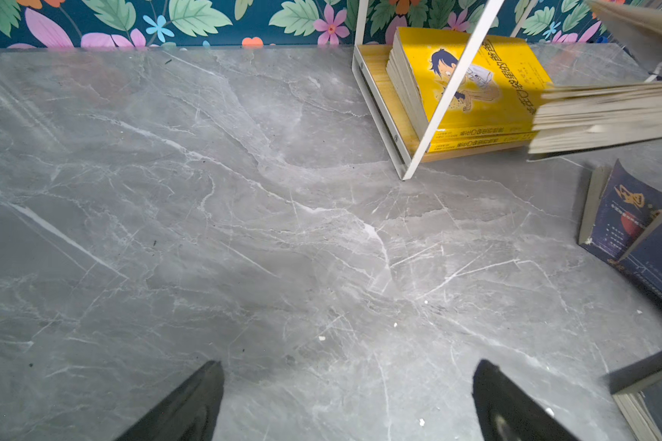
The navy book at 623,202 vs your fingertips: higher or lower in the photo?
Higher.
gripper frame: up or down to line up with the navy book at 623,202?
Down.
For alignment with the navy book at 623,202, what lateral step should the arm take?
Right by 36.9 centimetres.
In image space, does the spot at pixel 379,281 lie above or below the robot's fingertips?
Above.
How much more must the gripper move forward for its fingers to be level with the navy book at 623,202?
25.1 centimetres.
